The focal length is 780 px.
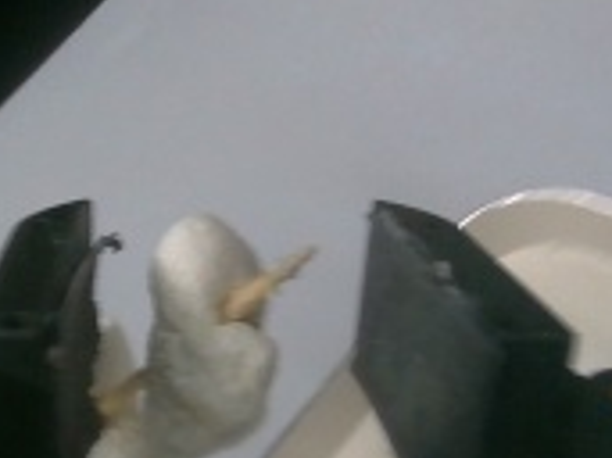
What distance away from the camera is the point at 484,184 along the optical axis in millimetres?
290

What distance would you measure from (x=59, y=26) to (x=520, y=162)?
42.9 cm

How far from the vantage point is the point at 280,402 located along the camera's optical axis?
0.868 ft

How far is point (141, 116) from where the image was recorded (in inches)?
15.59

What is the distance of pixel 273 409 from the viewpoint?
264 millimetres

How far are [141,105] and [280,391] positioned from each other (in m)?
0.197

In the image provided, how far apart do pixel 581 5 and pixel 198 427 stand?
278 millimetres

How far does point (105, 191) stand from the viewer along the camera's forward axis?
37.0cm

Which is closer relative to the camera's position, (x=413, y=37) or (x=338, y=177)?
(x=338, y=177)

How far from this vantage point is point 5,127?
444 mm

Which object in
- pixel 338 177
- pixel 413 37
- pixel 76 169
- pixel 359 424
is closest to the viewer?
pixel 359 424

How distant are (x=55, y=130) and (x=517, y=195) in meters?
0.264

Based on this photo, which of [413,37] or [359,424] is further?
[413,37]

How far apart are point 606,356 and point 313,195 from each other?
0.407 feet

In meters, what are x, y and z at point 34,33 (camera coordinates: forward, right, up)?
(0.596, -0.218, 0.158)

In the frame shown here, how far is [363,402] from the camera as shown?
9.71 inches

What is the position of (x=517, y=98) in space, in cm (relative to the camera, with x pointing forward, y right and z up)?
(31.0, 7.6, 4.9)

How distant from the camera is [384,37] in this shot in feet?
1.180

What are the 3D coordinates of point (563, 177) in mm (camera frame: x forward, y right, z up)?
(281, 84, 17)

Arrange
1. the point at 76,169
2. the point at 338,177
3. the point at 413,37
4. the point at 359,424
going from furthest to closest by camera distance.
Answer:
1. the point at 76,169
2. the point at 413,37
3. the point at 338,177
4. the point at 359,424

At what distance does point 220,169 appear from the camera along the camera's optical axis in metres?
0.348

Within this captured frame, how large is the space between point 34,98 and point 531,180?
0.298 metres
